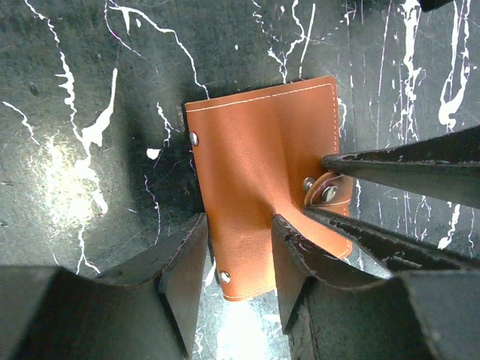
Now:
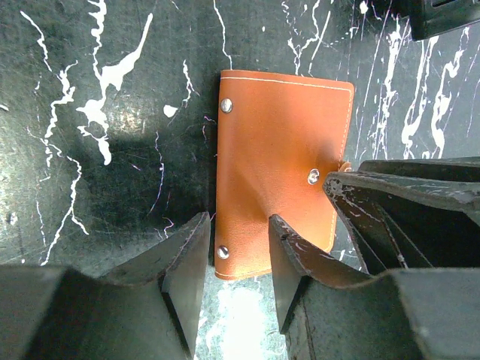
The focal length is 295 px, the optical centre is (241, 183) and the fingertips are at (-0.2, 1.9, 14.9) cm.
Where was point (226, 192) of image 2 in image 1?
[221, 221]
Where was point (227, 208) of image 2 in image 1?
[224, 234]
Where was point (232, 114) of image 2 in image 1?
[202, 145]
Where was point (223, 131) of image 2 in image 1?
[199, 164]
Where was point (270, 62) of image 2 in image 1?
[251, 79]
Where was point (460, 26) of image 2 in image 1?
out of view
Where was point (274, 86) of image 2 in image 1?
[241, 107]
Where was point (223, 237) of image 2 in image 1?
[224, 261]
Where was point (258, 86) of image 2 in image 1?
[222, 111]
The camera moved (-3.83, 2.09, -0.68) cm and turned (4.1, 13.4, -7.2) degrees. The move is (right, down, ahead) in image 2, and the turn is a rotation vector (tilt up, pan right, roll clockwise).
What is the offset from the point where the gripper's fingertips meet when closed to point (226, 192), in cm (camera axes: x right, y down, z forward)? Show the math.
In image 1: (221, 221)
Lens distortion: small
Without the rotation = (221, 221) rotated by (-4.1, -13.4, 7.2) degrees = (142, 238)
Disparity in x = 142 - 226 = -84 px
Pixels from centre = 142 - 241 = -99 px
Depth = (focal length * move right - pixels from centre * move ahead) / disparity = (295 * (-3.83) - (-99) * (-0.68)) / (-84) = (-1129.85 - 67.32) / (-84) = -1197.17 / (-84) = 14.3 cm
Right of the camera = (x - centre x) * depth / focal length = (226 - 241) * 14.3 / 295 = -0.7 cm
Down from the camera = (y - centre y) * depth / focal length = (192 - 183) * 14.3 / 295 = 0.4 cm
Offset = (right, down, depth) - fingertips = (-0.7, 0.4, 14.3) - (-0.2, 1.9, 14.9) = (-0.5, -1.5, -0.6) cm
Would the fingertips close on that exact spot? maybe
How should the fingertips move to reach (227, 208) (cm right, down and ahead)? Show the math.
In image 1: (224, 234)
Lens distortion: small
Without the rotation = (224, 234) rotated by (-4.1, -13.4, 7.2) degrees = (144, 252)
Disparity in x = 144 - 227 = -83 px
Pixels from centre = 144 - 241 = -97 px
Depth = (focal length * move right - pixels from centre * move ahead) / disparity = (295 * (-3.83) - (-97) * (-0.68)) / (-83) = (-1129.85 - 65.96) / (-83) = -1195.81 / (-83) = 14.4 cm
Right of the camera = (x - centre x) * depth / focal length = (227 - 241) * 14.4 / 295 = -0.7 cm
Down from the camera = (y - centre y) * depth / focal length = (208 - 183) * 14.4 / 295 = 1.2 cm
Offset = (right, down, depth) - fingertips = (-0.7, 1.2, 14.4) - (-0.2, 1.9, 14.9) = (-0.5, -0.7, -0.5) cm
Would the fingertips close on that exact spot? yes
